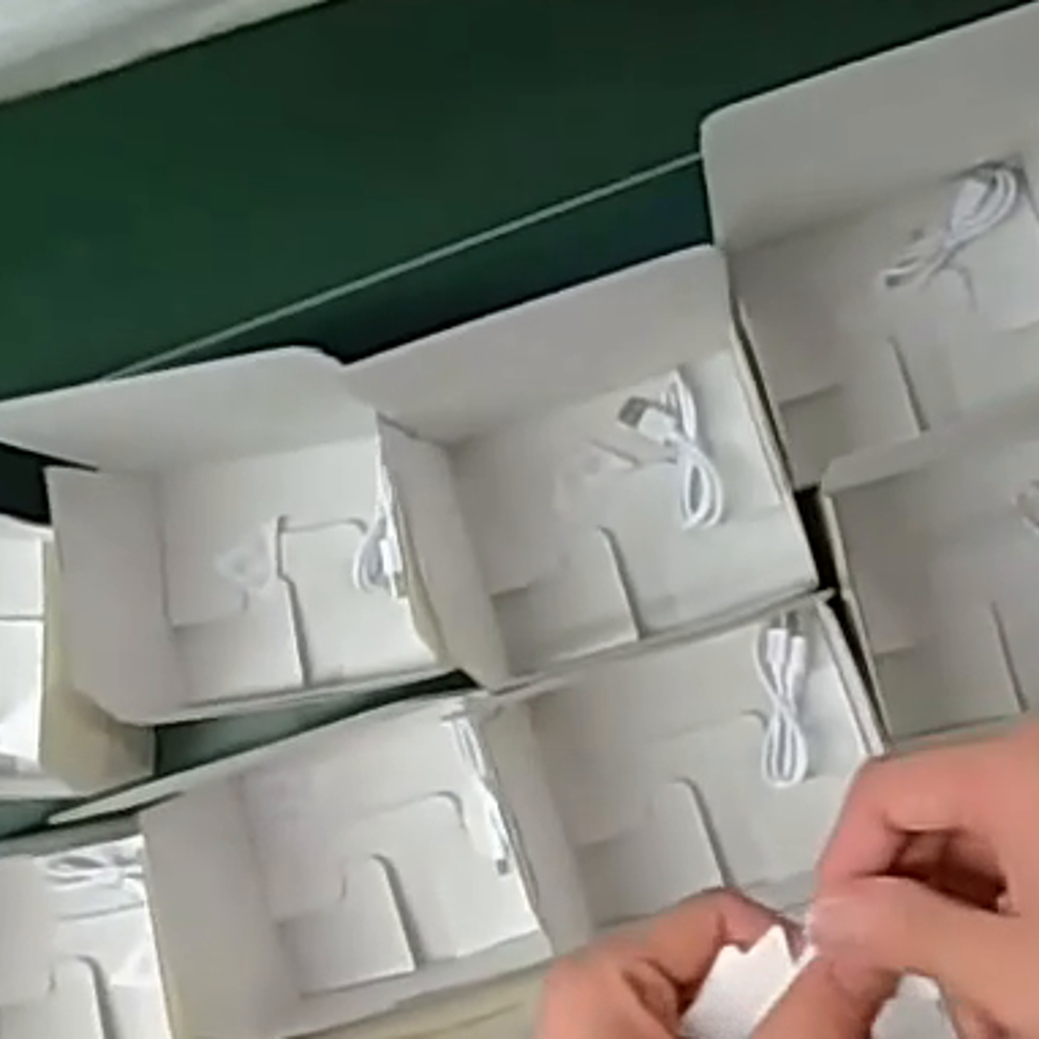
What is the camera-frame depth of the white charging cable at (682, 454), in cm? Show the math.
Opposite edges: (634, 395), (713, 525)
True span parallel to the image plane ≈ 6.8 cm
Span in pixels = √((713 − 634)² + (525 − 395)²) = 152 px
Focal length ≈ 1530 px
Distance from the camera = focal length × true span / span in pixels = 1530 × 6.8 / 152 = 68.4 cm
